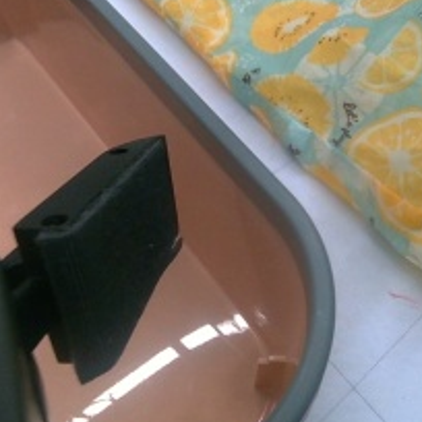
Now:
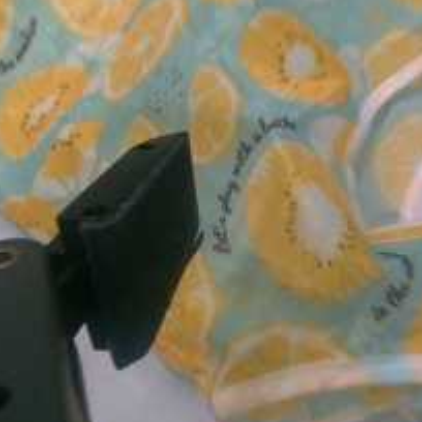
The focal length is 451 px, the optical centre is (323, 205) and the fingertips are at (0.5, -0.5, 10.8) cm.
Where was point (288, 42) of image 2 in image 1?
out of view
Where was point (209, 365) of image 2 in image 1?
out of view
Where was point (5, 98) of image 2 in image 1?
[260, 13]
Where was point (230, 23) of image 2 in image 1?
out of view
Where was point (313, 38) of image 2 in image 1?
out of view
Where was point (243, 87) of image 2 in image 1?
out of view
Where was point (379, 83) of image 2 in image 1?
out of view
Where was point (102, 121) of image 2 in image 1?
[366, 27]
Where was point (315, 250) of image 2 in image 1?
out of view
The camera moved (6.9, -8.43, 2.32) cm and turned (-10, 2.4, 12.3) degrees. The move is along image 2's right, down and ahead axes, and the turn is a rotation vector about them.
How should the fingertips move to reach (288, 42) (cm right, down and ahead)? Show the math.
Match in image 1: out of view, so can't triangulate
Depth by eye ≈ 16.9 cm
Right of the camera = (x − centre x) × depth ÷ focal length = (288 − 323) × 16.9 ÷ 451 = -1.3 cm
Down from the camera = (y − centre y) × depth ÷ focal length = (42 − 205) × 16.9 ÷ 451 = -6.1 cm
From the fingertips = (right, down, depth) − fingertips = (-1.3, -6.1, 16.9) − (0.5, -0.5, 10.8) = (-1.8, -5.6, 6.1) cm
Is that point where the fingertips would close? no
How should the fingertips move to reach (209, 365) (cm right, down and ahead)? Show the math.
Match in image 1: out of view, so can't triangulate
Depth by eye ≈ 13.7 cm
Right of the camera = (x − centre x) × depth ÷ focal length = (209 − 323) × 13.7 ÷ 451 = -3.5 cm
Down from the camera = (y − centre y) × depth ÷ focal length = (365 − 205) × 13.7 ÷ 451 = 4.9 cm
From the fingertips = (right, down, depth) − fingertips = (-3.5, 4.9, 13.7) − (0.5, -0.5, 10.8) = (-4.0, 5.4, 2.9) cm
Is that point where the fingertips would close? no
